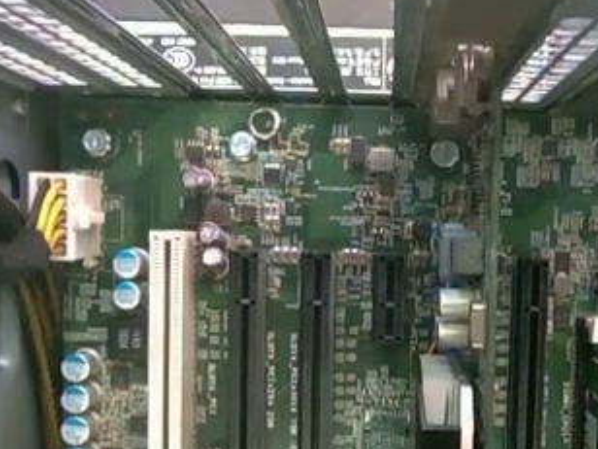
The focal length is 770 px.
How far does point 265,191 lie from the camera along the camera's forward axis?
0.746 ft

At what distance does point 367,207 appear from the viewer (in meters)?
0.22

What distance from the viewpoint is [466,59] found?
160mm

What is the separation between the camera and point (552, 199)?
21.7 centimetres

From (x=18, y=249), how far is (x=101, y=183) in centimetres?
5.2

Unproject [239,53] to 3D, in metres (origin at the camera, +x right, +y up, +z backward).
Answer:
(-0.012, 0.038, -0.176)

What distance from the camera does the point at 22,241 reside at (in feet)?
0.62

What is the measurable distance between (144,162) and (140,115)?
13mm

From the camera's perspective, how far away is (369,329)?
0.22 m

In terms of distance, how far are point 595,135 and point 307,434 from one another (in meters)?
0.12

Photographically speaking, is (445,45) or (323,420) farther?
(323,420)

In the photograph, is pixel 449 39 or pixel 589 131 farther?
pixel 589 131

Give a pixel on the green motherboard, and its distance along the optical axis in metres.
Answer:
[362,177], 0.224 metres

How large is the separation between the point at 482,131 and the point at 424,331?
60 millimetres

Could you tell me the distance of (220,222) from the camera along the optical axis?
9.00 inches

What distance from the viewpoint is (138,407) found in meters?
0.23

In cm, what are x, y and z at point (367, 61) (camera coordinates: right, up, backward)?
(1.6, 3.7, -17.6)

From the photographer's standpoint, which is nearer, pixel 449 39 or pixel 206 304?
pixel 449 39
